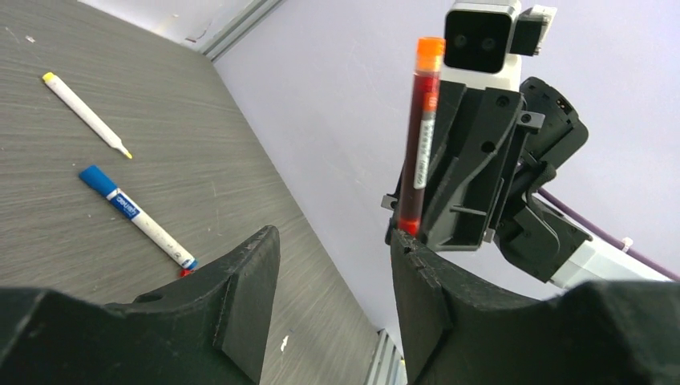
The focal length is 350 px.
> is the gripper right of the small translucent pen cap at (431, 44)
No
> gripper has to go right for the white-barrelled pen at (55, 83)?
No
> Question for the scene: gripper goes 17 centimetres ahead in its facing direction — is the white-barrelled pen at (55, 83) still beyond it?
Yes
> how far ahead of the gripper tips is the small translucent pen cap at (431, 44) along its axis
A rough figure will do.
In the pointing direction, the distance still to close between the jaws and the small translucent pen cap at (431, 44) is 3 centimetres.
